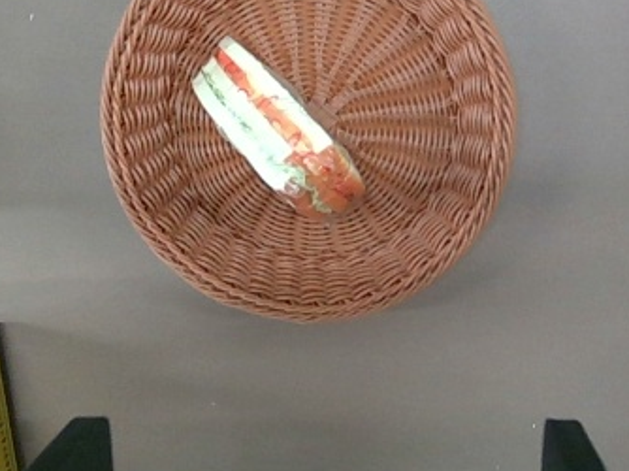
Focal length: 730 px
In the gripper's own coordinates, how far up or down is the sandwich from its approach axis? (Unit: m) Tell me briefly.

Looks like 0.043 meters up.

How far ahead along the tool axis is the sandwich from the TCP? (Unit: m) Tell me briefly.

That'd be 0.314 meters.

Alignment to the basket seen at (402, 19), two components please: lateral and vertical. (Unit: m) Tell me briefly.

Shift it 0.025 meters right and 0.118 meters up.

